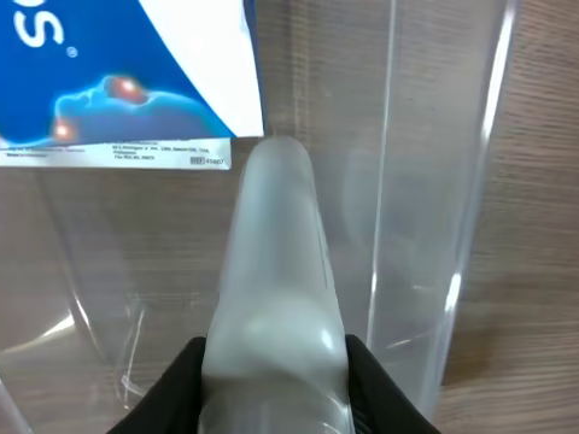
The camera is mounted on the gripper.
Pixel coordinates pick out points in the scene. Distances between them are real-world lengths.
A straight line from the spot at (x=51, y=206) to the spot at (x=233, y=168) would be 3.0 inches long.
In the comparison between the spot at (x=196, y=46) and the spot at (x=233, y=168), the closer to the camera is the spot at (x=196, y=46).
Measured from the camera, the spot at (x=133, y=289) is 7.3 inches away.
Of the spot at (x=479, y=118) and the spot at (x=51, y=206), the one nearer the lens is the spot at (x=51, y=206).
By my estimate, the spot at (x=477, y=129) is 7.8 inches from the camera.
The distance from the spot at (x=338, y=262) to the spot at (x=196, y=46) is 6.3 inches.
